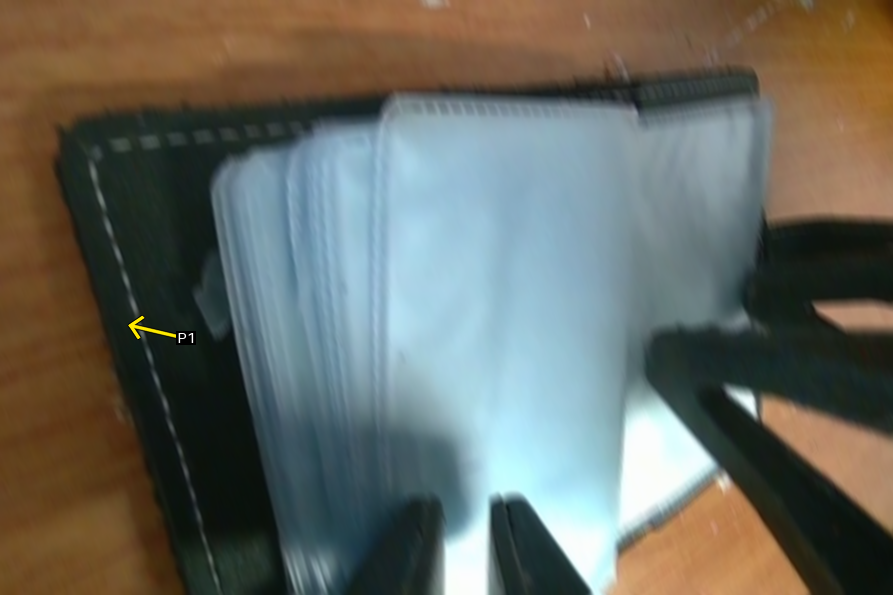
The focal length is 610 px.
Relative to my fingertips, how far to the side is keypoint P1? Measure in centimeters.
Left 3.9 centimeters.
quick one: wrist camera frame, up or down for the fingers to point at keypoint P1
Up.
